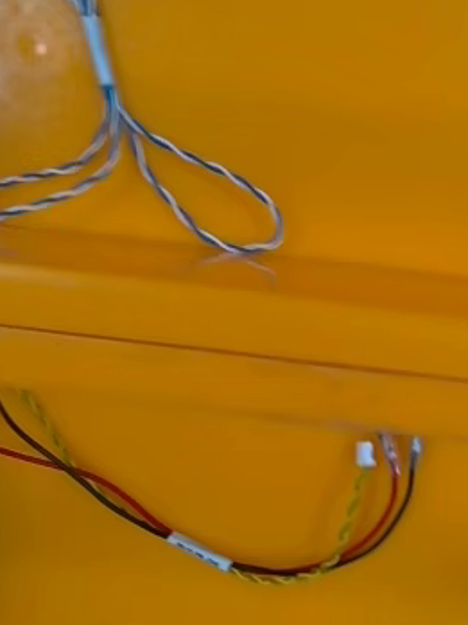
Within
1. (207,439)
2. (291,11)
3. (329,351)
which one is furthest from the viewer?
(207,439)

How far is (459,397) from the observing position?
0.171 meters

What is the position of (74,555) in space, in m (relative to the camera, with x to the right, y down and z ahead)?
(-0.058, 0.088, 0.251)

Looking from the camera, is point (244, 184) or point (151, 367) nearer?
point (151, 367)

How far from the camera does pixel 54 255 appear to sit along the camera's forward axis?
0.637 feet

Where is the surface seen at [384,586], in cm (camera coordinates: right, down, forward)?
(5.5, 10.0, 24.8)

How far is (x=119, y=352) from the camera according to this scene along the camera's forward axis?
0.571ft

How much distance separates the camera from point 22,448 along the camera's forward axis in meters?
0.246

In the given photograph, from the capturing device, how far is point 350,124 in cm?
22.5

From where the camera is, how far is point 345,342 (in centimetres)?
17.1

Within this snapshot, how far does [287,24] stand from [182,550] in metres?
0.178

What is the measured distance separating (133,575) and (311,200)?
0.146 m

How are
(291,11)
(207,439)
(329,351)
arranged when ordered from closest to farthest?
(329,351)
(291,11)
(207,439)

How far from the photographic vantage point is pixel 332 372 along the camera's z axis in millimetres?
172

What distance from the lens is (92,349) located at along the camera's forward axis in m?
0.174

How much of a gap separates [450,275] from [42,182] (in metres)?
0.135

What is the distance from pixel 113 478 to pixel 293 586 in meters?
0.076

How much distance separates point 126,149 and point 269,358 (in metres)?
0.094

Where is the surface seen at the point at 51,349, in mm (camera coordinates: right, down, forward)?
(-45, 9, 175)

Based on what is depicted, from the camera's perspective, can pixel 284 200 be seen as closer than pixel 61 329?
No

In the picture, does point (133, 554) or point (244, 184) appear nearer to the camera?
point (244, 184)

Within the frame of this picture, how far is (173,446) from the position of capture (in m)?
0.244

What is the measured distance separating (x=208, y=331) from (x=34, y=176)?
0.310 ft
